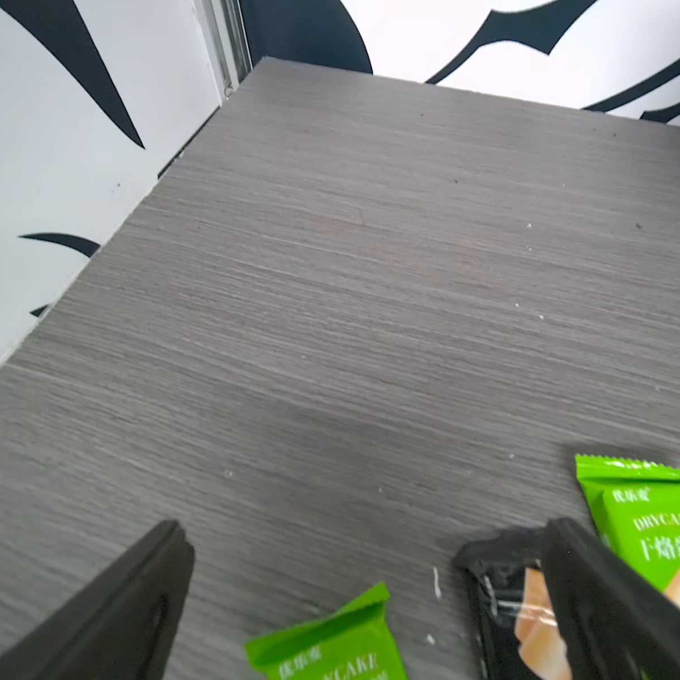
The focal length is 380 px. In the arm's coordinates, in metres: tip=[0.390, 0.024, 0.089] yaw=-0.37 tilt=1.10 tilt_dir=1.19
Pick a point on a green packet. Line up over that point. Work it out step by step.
Green packet: at (335, 642)
Spot straight below the gripper: (349, 578)
Offset right in the picture ≈ -0.005 m
Offset up in the picture ≈ -0.019 m
Picture right, in the arm's axes = (cos(yaw), sin(yaw)) = (cos(-0.37), sin(-0.37)) = (0.932, -0.362)
Picture up, in the arm's axes = (-sin(yaw), cos(yaw)) = (0.362, 0.932)
Move = offset right × picture right + offset up × picture up = -0.005 × (0.932, -0.362) + (-0.019) × (0.362, 0.932) = (-0.012, -0.016) m
Goal = tip + move = (0.390, 0.024) + (-0.012, -0.016) = (0.378, 0.008) m
Distance to move = √((-0.012)² + (-0.016)²) = 0.02000 m
Already lined up (within 0.02 m)? 0.02000 ≥ 0.02, so no
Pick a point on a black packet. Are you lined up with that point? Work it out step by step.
Black packet: at (505, 594)
Spot straight below the gripper: (349, 578)
Offset right in the picture ≈ 0.058 m
Offset up in the picture ≈ -0.006 m
Picture right, in the arm's axes = (cos(yaw), sin(yaw)) = (cos(-0.37), sin(-0.37)) = (0.932, -0.362)
Picture up, in the arm's axes = (-sin(yaw), cos(yaw)) = (0.362, 0.932)
Move = offset right × picture right + offset up × picture up = 0.058 × (0.932, -0.362) + (-0.006) × (0.362, 0.932) = (0.052, -0.027) m
Goal = tip + move = (0.390, 0.024) + (0.052, -0.027) = (0.442, -0.003) m
Distance to move = √(0.052² + (-0.027)²) = 0.059 m
Lined up (within 0.02 m)? 0.059 ≥ 0.02, so no
